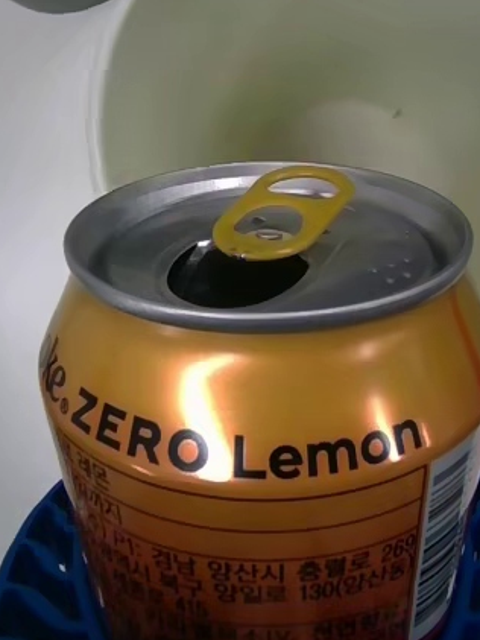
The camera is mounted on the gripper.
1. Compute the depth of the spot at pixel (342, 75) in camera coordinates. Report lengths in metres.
0.342 metres or so.
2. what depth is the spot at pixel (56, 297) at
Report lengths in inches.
19.1 inches, roughly.
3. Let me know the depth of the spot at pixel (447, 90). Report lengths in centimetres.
The depth is 32.0 centimetres.
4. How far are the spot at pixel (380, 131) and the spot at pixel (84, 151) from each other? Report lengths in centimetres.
Around 24.0 centimetres.
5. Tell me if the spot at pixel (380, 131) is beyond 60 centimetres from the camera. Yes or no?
no
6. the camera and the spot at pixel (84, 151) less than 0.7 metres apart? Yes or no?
yes
